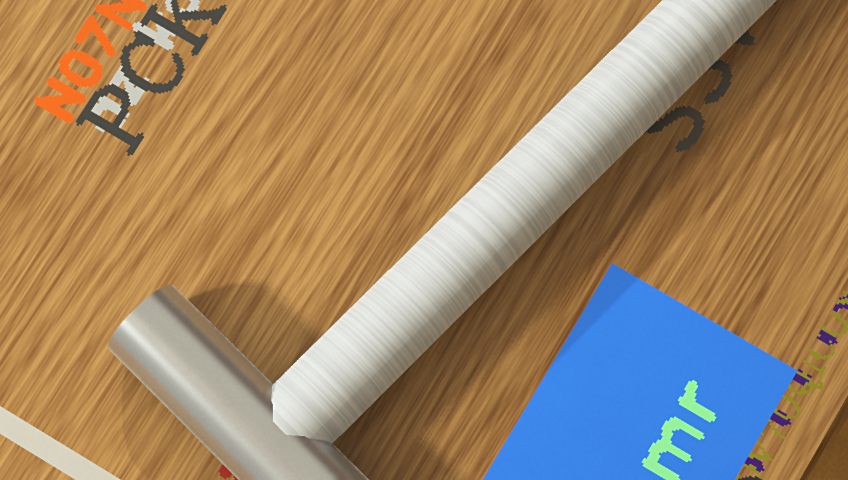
how far apart the spot at pixel (x=511, y=354) and the spot at pixel (x=33, y=364)
In m, please. No need to be exact. -> 0.14
Find the distance between the spot at pixel (x=744, y=239) and the camera. In m, please. No need to be exact. -> 0.73
How far away from the viewer does the spot at pixel (x=129, y=61) sit, in m? No need to be exact. -> 0.75
How far is the spot at pixel (x=610, y=132) to the spot at pixel (x=744, y=239), in m? No need to be exact. -> 0.06
Find the depth of the spot at pixel (x=463, y=376). In m, please. No need to be exact. -> 0.72
Give me the depth of the spot at pixel (x=210, y=73). In m, please. No need to be exact. -> 0.74
